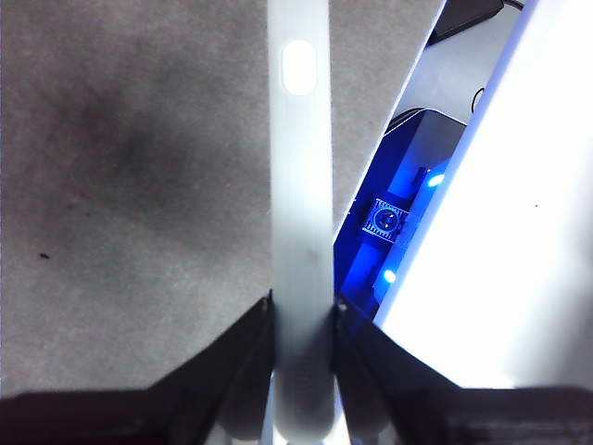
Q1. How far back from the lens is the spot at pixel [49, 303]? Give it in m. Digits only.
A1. 0.252

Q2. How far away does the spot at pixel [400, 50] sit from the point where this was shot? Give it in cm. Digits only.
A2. 26.0

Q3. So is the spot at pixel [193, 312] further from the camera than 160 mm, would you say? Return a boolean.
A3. True

